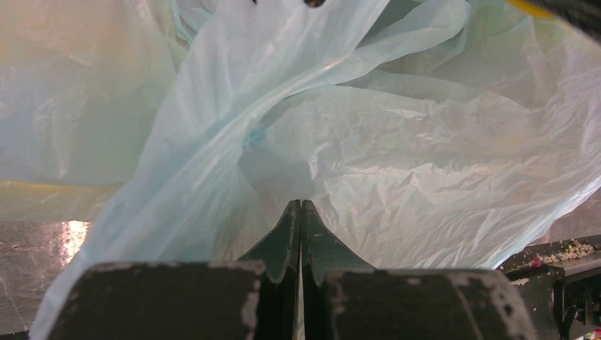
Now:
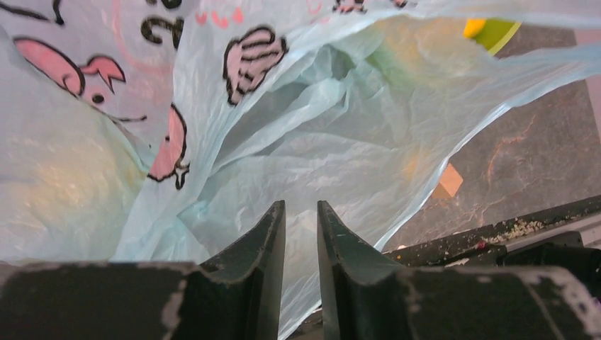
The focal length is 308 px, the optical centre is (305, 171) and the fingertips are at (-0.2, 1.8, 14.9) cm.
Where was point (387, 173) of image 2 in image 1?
[530, 139]
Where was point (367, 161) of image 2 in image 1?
[498, 119]
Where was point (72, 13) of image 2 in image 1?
out of view
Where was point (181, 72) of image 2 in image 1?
out of view
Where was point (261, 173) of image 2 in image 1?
[349, 108]
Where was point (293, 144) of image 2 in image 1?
[394, 79]
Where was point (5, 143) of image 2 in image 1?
out of view
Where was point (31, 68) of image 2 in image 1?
out of view
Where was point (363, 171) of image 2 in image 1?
[494, 132]
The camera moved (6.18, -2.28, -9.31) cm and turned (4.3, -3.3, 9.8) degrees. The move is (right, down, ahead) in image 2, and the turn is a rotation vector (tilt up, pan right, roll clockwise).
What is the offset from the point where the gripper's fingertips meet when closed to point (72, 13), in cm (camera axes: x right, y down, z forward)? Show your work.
In image 1: out of view, so can't triangulate
Depth by eye ~ 15.8 cm
Right of the camera ~ -12.1 cm
Down from the camera ~ -8.2 cm
From the fingertips = (right, down, depth) - fingertips = (-12.1, -8.2, 15.8) - (-0.2, 1.8, 14.9) = (-11.9, -10.0, 0.9) cm
Between the fingers? no
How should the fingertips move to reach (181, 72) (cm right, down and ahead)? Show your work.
In image 1: out of view, so can't triangulate
Depth by eye ~ 14.5 cm
Right of the camera = (x - centre x) * depth / focal length = (181 - 305) * 14.5 / 308 = -5.8 cm
Down from the camera = (y - centre y) * depth / focal length = (72 - 171) * 14.5 / 308 = -4.7 cm
From the fingertips = (right, down, depth) - fingertips = (-5.8, -4.7, 14.5) - (-0.2, 1.8, 14.9) = (-5.6, -6.5, -0.4) cm
Between the fingers? no
